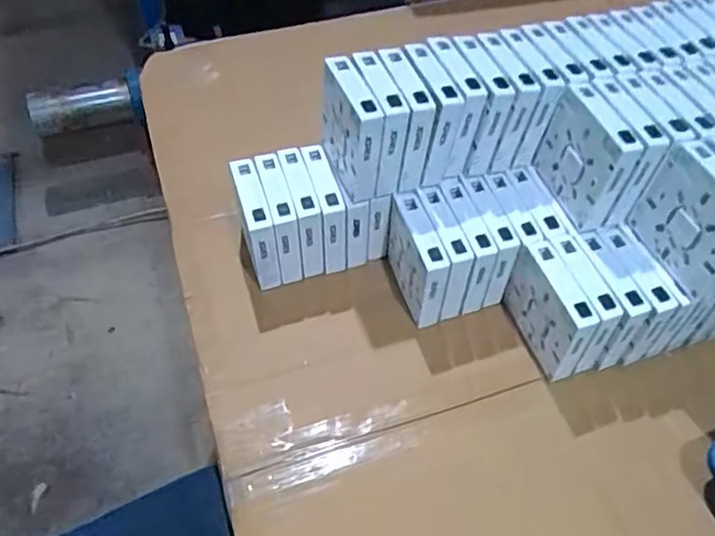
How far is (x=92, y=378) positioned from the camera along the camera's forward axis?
1.359 meters

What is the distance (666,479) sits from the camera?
473mm

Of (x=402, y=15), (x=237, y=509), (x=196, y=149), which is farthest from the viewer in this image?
(x=196, y=149)

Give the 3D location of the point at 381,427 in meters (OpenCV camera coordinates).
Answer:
(0.019, 0.128, 0.501)

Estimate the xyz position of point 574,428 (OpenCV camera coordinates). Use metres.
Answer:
(0.176, 0.130, 0.499)

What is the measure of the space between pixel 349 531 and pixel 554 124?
364mm

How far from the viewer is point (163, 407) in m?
1.285

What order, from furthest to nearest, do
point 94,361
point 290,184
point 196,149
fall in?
1. point 94,361
2. point 196,149
3. point 290,184

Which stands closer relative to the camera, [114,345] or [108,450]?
[108,450]

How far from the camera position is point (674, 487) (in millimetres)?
469

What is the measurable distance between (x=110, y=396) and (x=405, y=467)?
1.011 metres

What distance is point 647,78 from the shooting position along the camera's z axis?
50.5 cm

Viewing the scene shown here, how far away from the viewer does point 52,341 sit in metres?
1.407

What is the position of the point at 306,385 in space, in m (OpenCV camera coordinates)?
(-0.043, 0.099, 0.527)

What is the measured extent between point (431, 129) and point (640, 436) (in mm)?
297

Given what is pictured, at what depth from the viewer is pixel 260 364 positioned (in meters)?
0.537

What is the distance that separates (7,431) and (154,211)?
2.035 ft

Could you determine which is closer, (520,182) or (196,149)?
(520,182)

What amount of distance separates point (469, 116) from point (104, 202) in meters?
1.374

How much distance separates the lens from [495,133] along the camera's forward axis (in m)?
0.522

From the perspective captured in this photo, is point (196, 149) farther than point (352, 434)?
Yes

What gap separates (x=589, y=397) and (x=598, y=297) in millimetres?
92

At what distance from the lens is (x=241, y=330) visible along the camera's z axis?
555 millimetres
